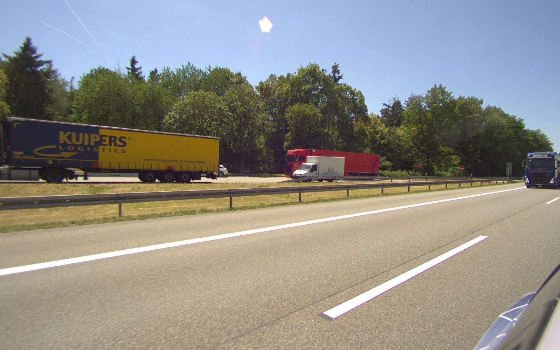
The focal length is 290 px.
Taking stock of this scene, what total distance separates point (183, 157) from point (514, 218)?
821 inches

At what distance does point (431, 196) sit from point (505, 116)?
82248mm

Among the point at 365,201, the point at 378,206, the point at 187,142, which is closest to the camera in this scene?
the point at 378,206

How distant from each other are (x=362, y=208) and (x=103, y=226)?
8661 millimetres

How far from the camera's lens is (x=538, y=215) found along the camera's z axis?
988 cm

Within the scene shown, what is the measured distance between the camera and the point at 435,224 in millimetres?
8065

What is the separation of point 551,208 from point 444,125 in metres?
65.0

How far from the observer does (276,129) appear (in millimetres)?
54609

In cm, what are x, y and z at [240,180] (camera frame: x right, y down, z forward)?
(-353, 85, 2823)

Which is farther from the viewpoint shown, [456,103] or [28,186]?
[456,103]

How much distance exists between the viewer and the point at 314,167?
105ft

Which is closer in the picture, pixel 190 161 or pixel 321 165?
pixel 190 161

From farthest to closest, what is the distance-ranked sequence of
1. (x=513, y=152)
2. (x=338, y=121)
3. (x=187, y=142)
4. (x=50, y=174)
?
(x=513, y=152) → (x=338, y=121) → (x=187, y=142) → (x=50, y=174)

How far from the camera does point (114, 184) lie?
18.6 m

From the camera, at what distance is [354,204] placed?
12.8 meters

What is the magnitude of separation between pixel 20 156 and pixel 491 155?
3673 inches

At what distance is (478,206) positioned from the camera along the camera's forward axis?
485 inches

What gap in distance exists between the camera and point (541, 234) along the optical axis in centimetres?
695

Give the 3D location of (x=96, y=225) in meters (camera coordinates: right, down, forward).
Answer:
(-4.70, 1.36, 7.58)

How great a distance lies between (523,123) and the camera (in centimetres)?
7975

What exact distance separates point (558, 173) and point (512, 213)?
27285mm

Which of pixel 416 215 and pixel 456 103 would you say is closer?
pixel 416 215

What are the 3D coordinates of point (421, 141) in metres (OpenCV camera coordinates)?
(37.72, -7.48, 74.99)
